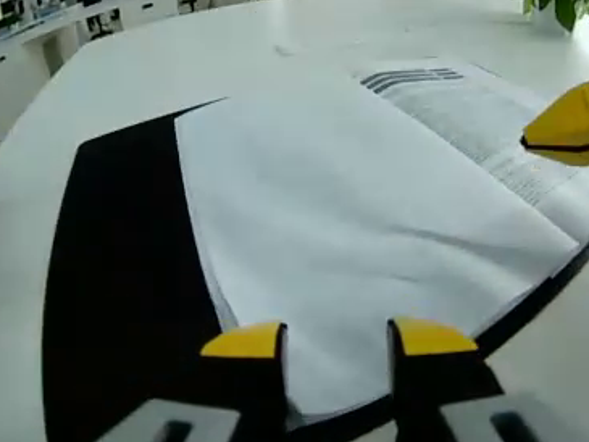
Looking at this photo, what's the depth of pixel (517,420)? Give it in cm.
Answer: 5.3
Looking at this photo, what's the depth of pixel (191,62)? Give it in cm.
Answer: 45.0
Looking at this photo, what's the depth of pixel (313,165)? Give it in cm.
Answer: 23.2
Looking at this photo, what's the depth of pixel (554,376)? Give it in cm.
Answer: 11.1
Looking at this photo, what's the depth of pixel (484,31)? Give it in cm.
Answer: 52.5
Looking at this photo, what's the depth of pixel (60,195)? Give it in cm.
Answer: 24.3
